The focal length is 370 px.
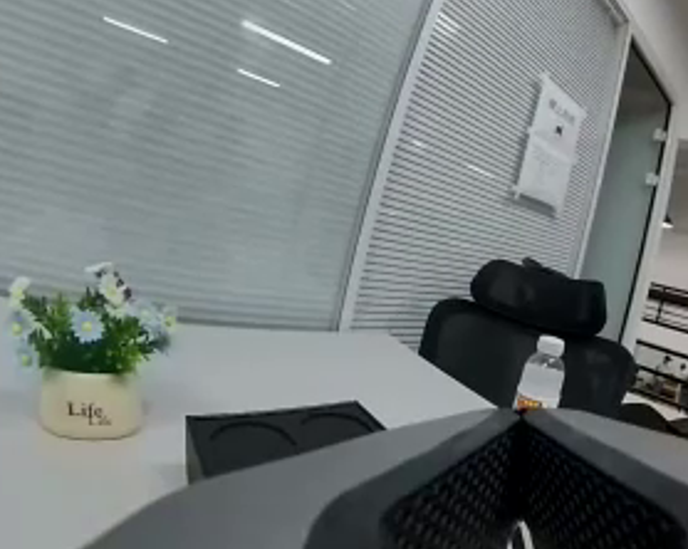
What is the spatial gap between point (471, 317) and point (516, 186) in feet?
1.902

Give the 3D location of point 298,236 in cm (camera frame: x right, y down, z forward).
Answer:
(-11.1, -9.1, 95.6)

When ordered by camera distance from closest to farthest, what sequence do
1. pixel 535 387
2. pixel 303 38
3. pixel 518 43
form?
pixel 535 387
pixel 303 38
pixel 518 43

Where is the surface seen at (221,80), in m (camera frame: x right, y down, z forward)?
(-0.287, -0.396, 0.790)

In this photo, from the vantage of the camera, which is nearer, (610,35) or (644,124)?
(610,35)

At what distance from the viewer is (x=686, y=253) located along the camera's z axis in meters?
3.174

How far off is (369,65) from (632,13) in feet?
5.359

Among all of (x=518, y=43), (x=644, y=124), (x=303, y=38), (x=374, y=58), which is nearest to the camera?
(x=303, y=38)

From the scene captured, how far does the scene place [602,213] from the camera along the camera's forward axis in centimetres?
203.4

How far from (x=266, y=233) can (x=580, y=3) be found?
1568mm

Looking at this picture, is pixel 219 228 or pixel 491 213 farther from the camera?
pixel 491 213

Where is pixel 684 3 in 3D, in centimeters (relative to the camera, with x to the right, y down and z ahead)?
(223.8, -200.4, 145.3)

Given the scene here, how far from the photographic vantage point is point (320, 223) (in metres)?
0.971

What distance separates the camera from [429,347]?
97.1 cm

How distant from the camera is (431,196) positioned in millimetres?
1085

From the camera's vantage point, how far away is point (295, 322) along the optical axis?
39.72 inches

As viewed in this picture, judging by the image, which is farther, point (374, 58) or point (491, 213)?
point (491, 213)

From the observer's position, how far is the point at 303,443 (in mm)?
400

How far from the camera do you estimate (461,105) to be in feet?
3.406

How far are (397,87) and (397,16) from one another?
200 millimetres

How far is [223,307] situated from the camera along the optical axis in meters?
0.929

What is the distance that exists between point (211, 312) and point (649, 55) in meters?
2.429

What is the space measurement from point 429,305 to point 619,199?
1840 mm
